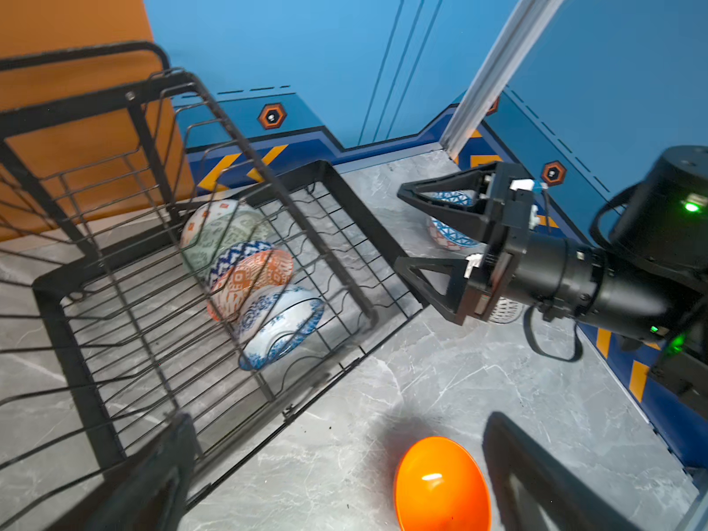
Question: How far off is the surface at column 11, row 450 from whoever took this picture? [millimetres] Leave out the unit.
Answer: 298

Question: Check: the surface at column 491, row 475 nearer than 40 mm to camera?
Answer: no

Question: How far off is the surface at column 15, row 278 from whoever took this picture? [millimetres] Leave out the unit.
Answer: 364

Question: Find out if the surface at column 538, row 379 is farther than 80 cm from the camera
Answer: no

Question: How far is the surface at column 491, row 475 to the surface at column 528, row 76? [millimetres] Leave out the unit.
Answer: 687

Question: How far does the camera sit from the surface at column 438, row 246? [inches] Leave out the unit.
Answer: 22.4

